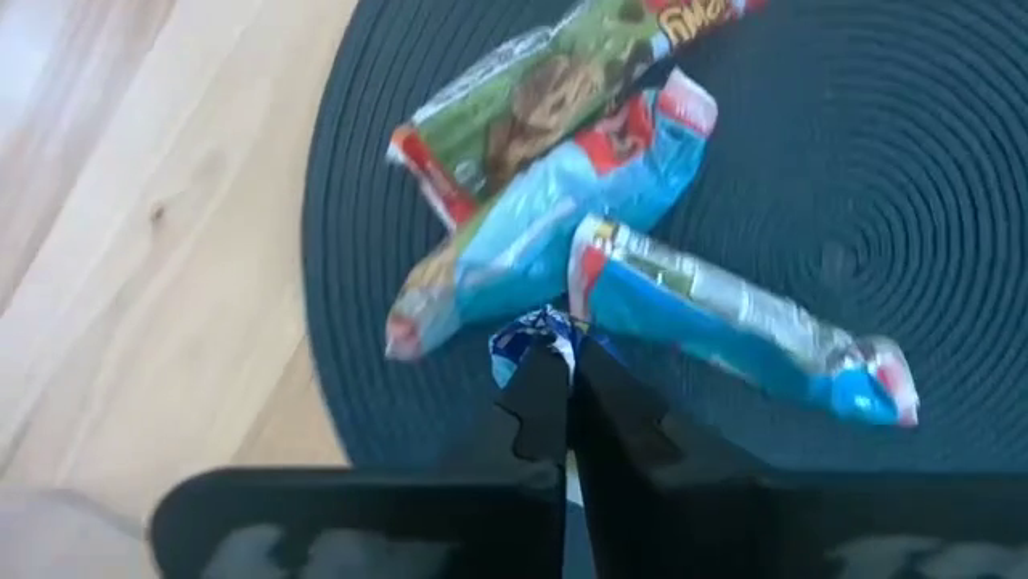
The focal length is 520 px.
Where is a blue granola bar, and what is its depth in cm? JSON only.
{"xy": [731, 322], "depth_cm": 15.6}
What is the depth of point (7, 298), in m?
0.181
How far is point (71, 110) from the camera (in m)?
0.177
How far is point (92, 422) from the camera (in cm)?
18.4
